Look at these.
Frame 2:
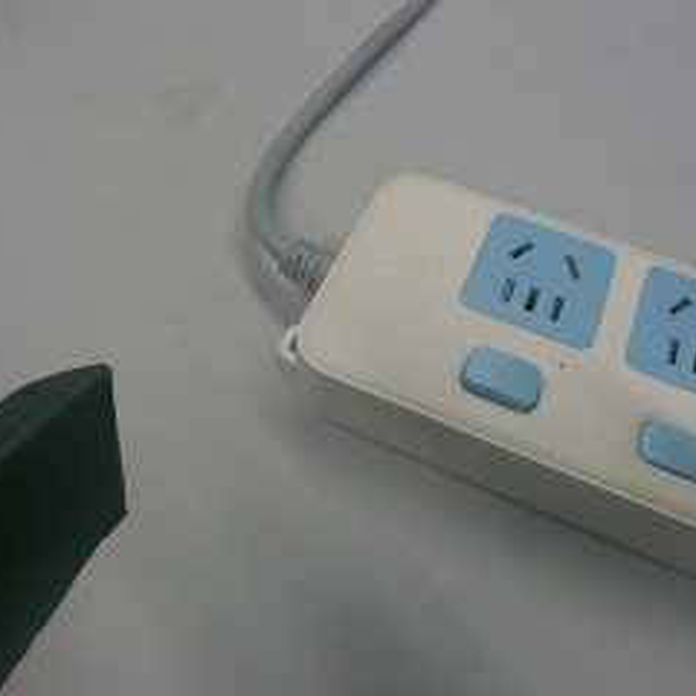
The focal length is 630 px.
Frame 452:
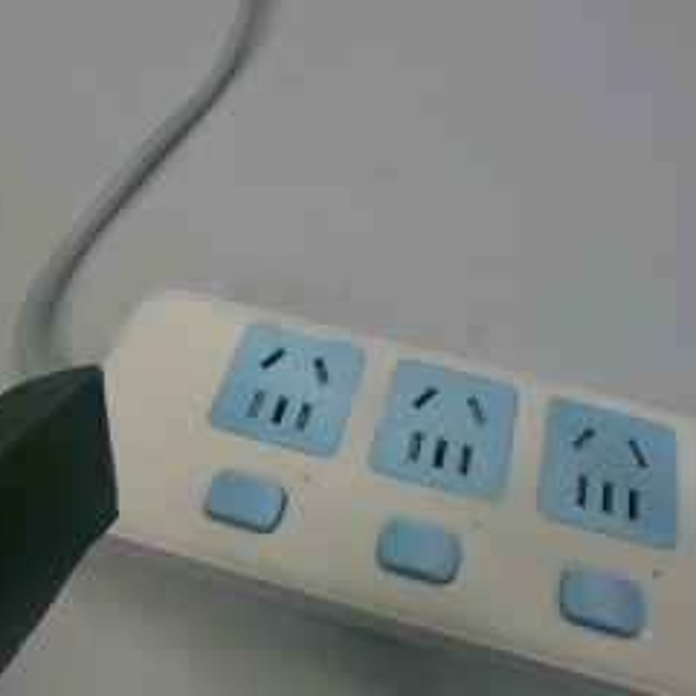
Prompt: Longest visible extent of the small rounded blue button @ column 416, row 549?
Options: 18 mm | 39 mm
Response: 18 mm

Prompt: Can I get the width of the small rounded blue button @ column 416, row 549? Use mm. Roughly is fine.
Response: 12 mm

